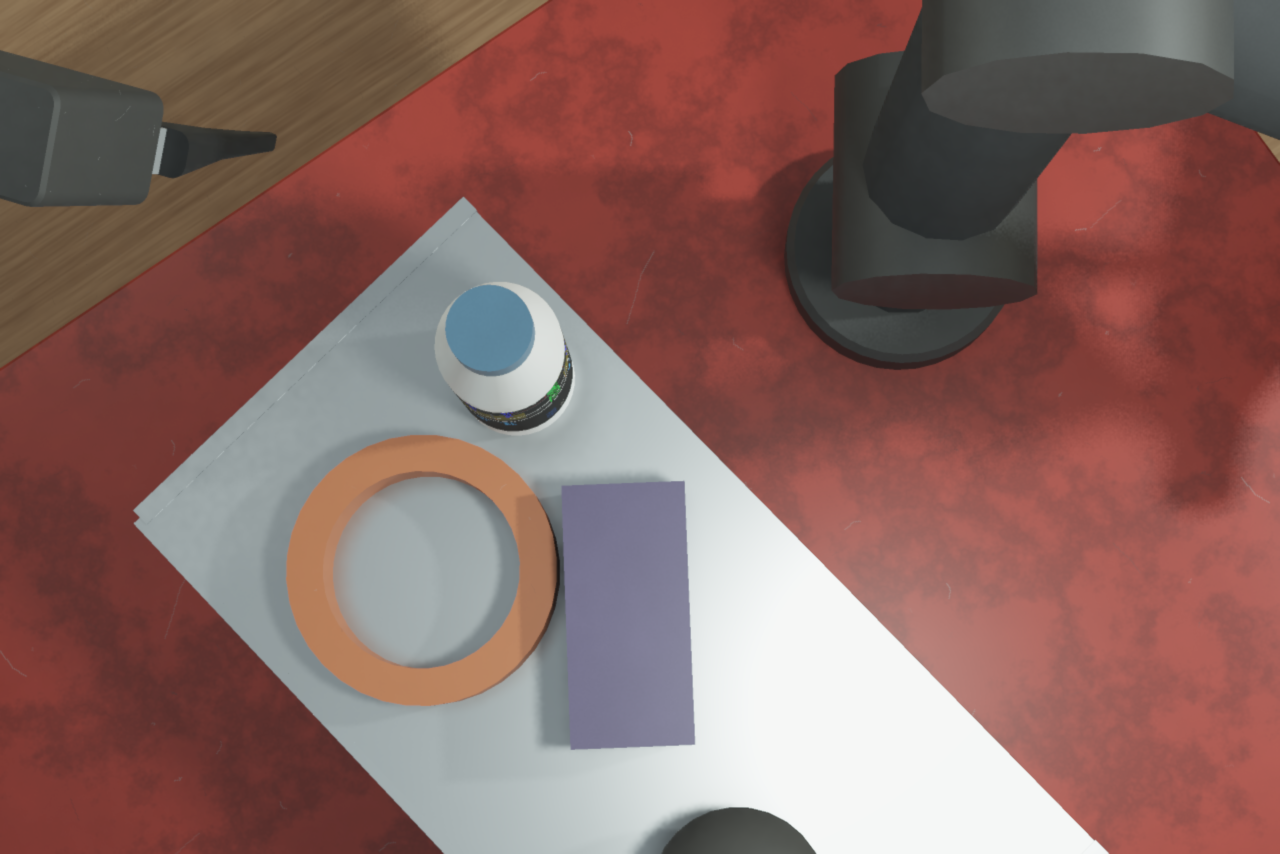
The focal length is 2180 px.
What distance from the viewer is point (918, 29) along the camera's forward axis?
2.534 feet

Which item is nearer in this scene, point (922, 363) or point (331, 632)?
point (331, 632)

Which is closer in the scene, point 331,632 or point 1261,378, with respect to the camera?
point 331,632

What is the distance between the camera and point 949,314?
45.27 inches

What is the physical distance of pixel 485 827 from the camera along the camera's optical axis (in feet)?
2.783

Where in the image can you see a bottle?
(505, 358)

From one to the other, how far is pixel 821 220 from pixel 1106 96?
0.497m

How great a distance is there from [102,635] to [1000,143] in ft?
2.006

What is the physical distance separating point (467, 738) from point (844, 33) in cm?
52.1

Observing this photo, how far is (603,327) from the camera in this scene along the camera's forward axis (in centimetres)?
118.8

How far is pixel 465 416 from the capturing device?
0.867 m

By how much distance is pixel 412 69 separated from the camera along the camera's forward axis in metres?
1.824

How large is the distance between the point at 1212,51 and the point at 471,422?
1.144 feet

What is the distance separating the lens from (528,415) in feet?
2.663

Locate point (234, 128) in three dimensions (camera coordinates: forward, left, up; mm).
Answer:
(1821, 339, 250)

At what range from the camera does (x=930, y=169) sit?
85.5cm

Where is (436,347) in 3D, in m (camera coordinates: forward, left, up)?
(0.779, 0.073, 0.028)

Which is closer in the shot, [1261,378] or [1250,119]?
[1250,119]
